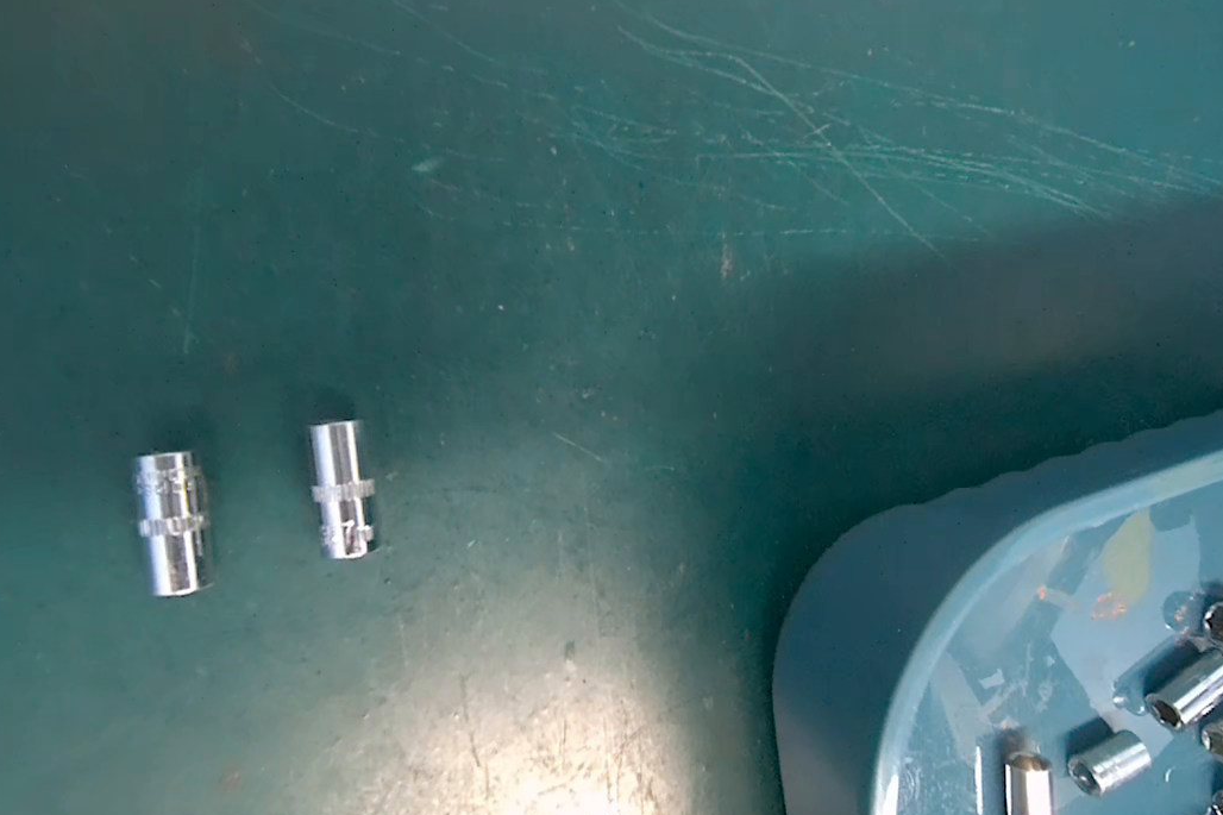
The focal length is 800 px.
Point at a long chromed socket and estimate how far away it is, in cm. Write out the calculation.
Pixel: (339, 481)
Endpoints: (339, 421), (345, 559)
Apparent size = √((345 − 339)² + (559 − 421)²) = 138 px
Physical size ≈ 2.5 cm
Depth = focal length × physical size / apparent size = 800 × 2.5 / 138 = 14.5 cm
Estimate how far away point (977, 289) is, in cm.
20.9
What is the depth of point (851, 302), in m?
0.197
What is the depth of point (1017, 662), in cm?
21.8
